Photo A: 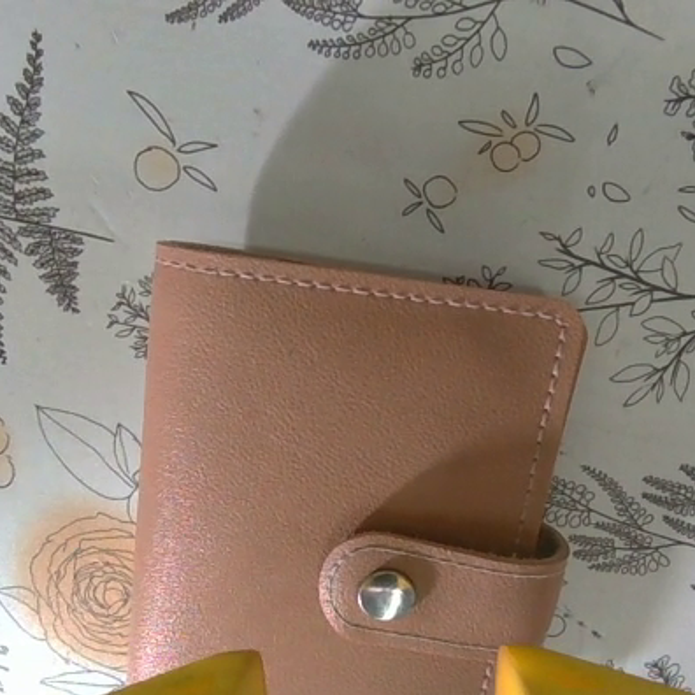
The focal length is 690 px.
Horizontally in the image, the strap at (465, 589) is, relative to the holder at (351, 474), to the right.
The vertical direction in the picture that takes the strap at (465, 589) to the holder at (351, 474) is up.
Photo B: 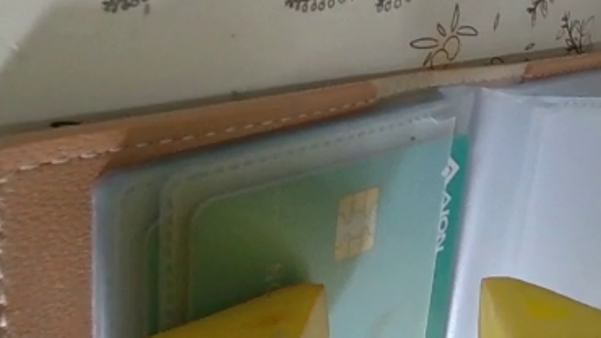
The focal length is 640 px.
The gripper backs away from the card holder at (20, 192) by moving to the right.
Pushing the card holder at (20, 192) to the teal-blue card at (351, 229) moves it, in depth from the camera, farther
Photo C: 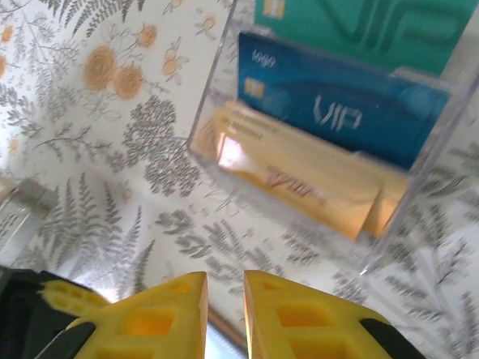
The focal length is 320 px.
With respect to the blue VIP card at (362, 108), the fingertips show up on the left side of the frame.
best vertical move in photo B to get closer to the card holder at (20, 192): up
